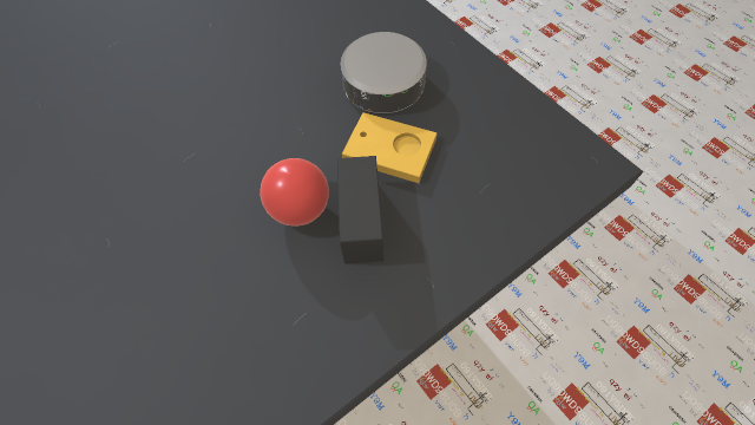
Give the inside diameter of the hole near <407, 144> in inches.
1.0
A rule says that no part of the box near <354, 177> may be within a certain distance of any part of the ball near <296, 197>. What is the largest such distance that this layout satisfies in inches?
0.4
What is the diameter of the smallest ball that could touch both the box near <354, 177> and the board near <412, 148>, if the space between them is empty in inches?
0.5
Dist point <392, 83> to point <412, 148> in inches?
2.5
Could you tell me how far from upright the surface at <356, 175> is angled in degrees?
90
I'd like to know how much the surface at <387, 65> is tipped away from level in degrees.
0
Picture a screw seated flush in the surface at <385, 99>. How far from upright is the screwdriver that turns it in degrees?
89
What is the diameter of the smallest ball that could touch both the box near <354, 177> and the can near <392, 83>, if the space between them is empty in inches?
3.1
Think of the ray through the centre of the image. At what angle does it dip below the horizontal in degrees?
61
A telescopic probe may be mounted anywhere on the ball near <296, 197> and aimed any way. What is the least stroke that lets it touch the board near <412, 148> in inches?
1.5
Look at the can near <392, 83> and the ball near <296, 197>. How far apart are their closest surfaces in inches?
3.7
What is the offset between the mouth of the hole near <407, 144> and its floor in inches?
0.2
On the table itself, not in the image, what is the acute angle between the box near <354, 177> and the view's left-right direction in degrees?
86
